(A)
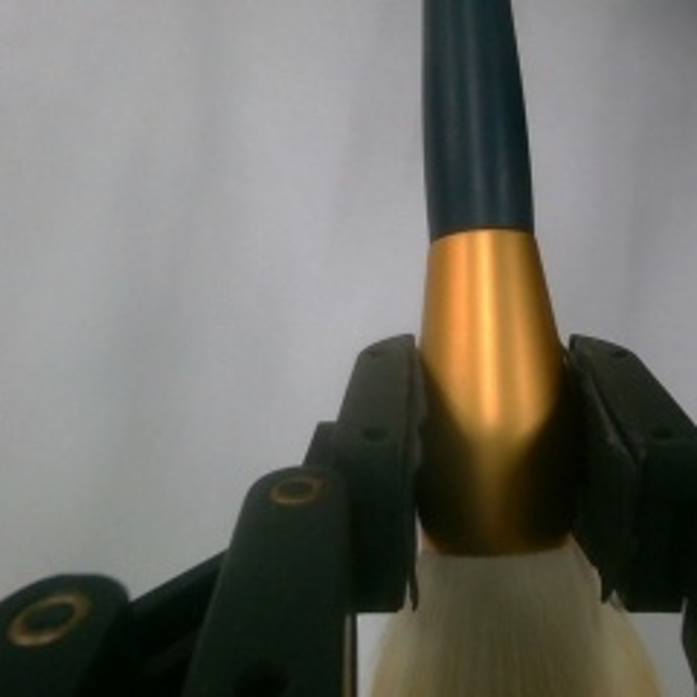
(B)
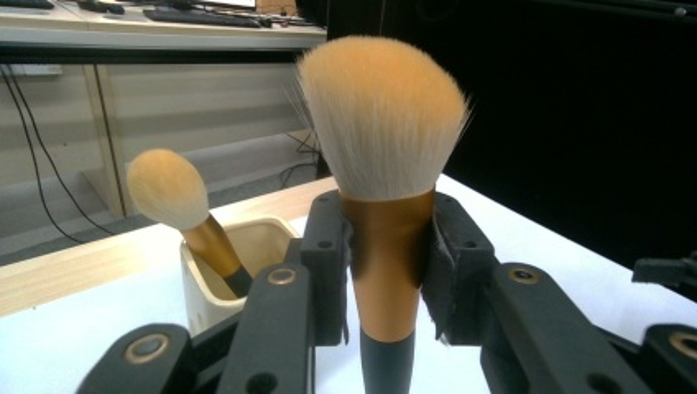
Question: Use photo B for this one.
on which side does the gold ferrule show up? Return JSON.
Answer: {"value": "left"}

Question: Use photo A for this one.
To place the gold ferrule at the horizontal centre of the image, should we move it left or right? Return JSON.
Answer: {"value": "left"}

